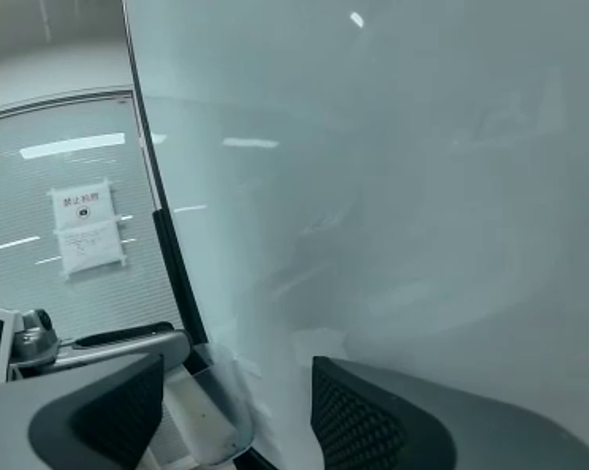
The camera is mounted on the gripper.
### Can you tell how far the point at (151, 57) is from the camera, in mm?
Maybe 212 millimetres.

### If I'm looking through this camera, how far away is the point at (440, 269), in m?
I'd estimate 0.073 metres.

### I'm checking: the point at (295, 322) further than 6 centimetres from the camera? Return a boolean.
true

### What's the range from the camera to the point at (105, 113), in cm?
107.4 centimetres or so.

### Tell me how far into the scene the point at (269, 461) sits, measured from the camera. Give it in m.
Roughly 0.192 metres.

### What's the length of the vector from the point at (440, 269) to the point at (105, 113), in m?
It comes to 1.708 metres.

